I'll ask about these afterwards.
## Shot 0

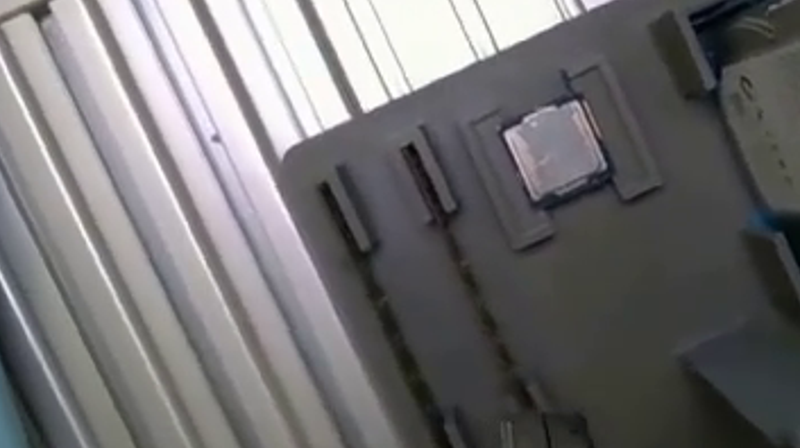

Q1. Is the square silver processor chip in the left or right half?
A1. right

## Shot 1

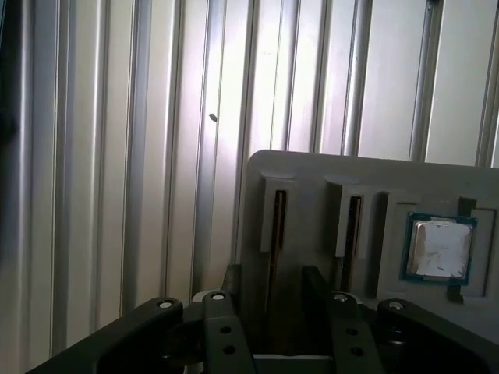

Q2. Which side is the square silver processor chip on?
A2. right

